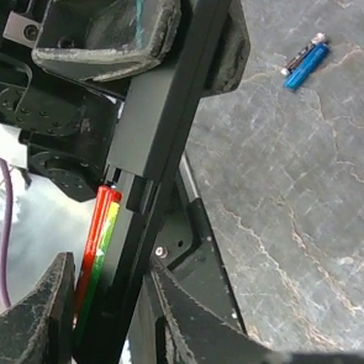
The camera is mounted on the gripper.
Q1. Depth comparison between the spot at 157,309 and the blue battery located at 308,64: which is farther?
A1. The blue battery located at 308,64 is the farther one.

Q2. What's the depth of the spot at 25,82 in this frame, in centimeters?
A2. The depth is 31.0 centimeters.

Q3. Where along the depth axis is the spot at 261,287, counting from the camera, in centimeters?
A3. Depth: 35.7 centimeters.

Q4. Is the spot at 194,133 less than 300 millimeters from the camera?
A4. Nope

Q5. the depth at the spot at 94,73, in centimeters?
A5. It's roughly 15.8 centimeters from the lens.

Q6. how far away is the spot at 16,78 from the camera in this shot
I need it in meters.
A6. 0.308 meters, roughly.

